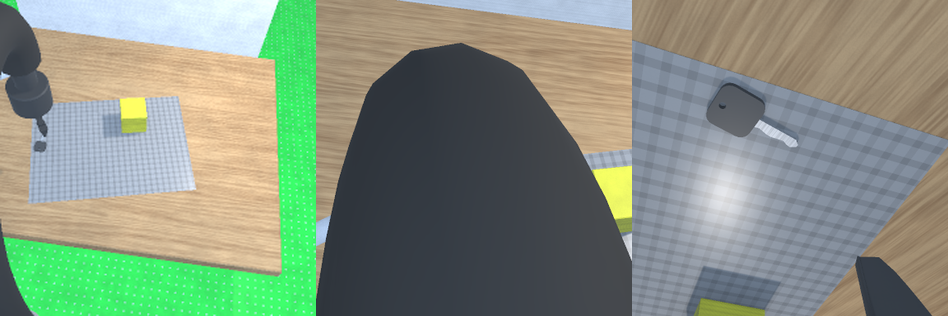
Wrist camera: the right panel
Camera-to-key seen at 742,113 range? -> I'd say 19.7 centimetres.
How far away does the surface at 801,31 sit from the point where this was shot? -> Somewhere near 17.6 centimetres.
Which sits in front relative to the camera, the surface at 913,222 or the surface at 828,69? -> The surface at 828,69.
